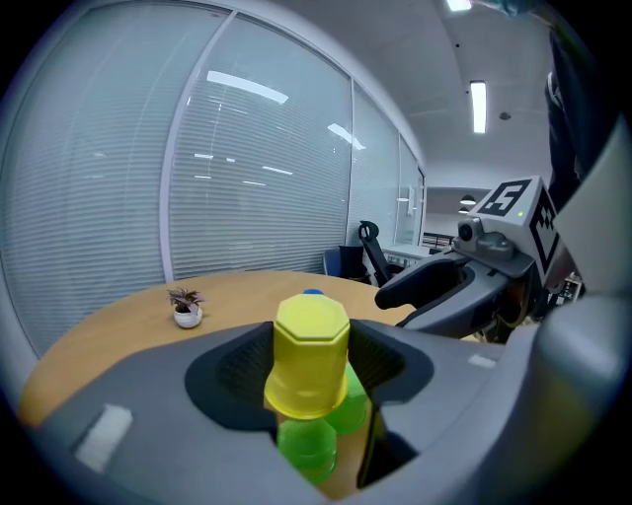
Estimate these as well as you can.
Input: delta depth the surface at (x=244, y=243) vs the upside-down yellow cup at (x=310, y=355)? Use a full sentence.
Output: The depth of the surface at (x=244, y=243) exceeds that of the upside-down yellow cup at (x=310, y=355) by 58.6 centimeters.
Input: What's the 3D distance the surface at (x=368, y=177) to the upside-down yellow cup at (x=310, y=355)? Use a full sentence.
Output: The estimated distance from the upside-down yellow cup at (x=310, y=355) to the surface at (x=368, y=177) is 144.7 centimeters.
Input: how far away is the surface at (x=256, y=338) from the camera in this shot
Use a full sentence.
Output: The camera is separated from the surface at (x=256, y=338) by 7.3 centimeters.
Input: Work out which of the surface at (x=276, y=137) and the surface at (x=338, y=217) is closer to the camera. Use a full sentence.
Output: In this photo, of the surface at (x=276, y=137) and the surface at (x=338, y=217), the one closer to the camera is the surface at (x=276, y=137).
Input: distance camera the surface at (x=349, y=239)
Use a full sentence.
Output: The surface at (x=349, y=239) lies at roughly 115.9 centimeters from the camera.
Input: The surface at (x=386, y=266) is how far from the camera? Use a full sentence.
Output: Seen from the camera, the surface at (x=386, y=266) lies at a depth of 108.9 centimeters.
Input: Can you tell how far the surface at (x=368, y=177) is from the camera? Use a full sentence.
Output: From the look of it, the surface at (x=368, y=177) is 122.2 centimeters from the camera.
